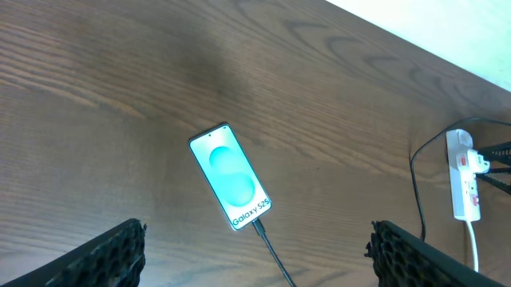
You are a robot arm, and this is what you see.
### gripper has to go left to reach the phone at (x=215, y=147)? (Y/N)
Y.

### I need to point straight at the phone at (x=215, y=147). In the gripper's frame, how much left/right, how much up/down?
6.1 centimetres left; 10.2 centimetres down.

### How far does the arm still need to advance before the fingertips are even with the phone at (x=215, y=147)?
About 27.0 centimetres.

